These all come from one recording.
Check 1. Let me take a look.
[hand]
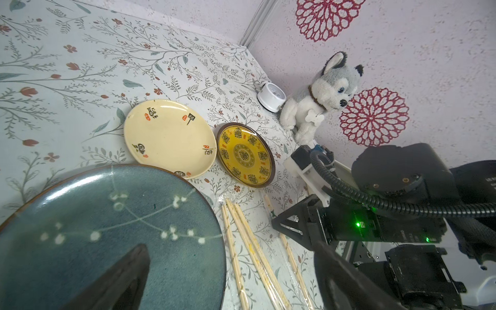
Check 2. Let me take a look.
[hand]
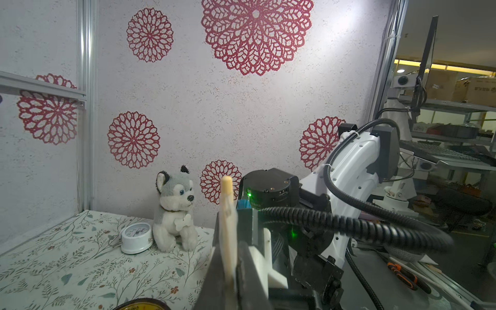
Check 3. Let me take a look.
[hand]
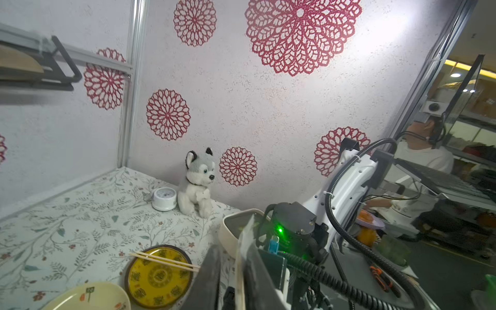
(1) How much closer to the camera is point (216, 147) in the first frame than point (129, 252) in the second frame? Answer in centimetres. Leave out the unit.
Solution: 13.8
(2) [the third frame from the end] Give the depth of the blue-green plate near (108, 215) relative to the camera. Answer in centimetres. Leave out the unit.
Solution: 18.9
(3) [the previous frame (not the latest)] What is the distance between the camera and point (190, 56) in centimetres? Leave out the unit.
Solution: 61.9
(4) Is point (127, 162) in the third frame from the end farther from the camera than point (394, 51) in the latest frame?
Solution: no
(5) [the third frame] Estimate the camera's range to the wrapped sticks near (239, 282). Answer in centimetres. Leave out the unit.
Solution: 6.9
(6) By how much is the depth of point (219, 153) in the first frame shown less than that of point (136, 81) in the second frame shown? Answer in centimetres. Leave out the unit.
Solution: 31.8
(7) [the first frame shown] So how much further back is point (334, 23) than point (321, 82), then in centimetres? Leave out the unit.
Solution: 9.0
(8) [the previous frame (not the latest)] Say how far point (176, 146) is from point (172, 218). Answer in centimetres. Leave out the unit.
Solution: 26.2
